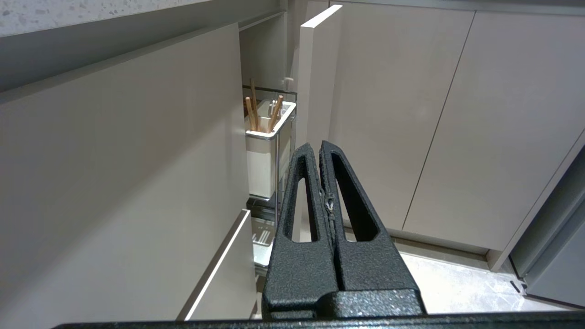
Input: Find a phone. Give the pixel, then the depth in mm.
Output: I'd need a view that shows the phone, and this one doesn't.
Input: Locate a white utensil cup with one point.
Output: (268, 150)
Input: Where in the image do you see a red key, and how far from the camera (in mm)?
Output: I don't see the red key anywhere in the frame.
